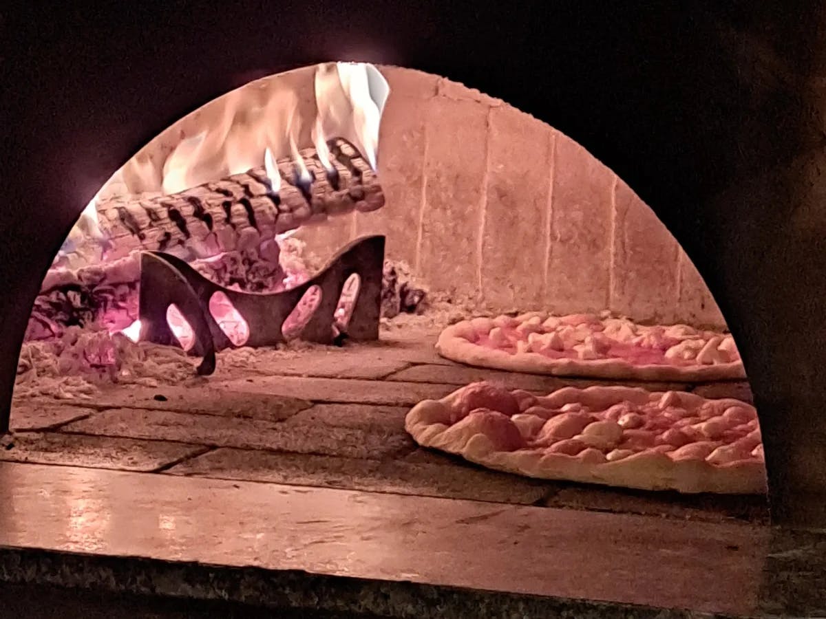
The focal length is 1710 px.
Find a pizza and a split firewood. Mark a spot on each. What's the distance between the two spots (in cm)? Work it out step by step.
Pizza: at (600, 437), depth: about 136.2 cm
Split firewood: at (244, 205), depth: about 193.5 cm
Difference in the image plane: about 40.4 cm
Depth difference = 193.5 - 136.2 = 57.3 cm
Distance = sqrt(difference in the image plane^2 + depth difference^2) = sqrt(40.4^2 + 57.3^2) = 70.1 cm
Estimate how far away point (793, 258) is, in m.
1.188
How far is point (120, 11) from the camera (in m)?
1.325
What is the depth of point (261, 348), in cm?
185.1
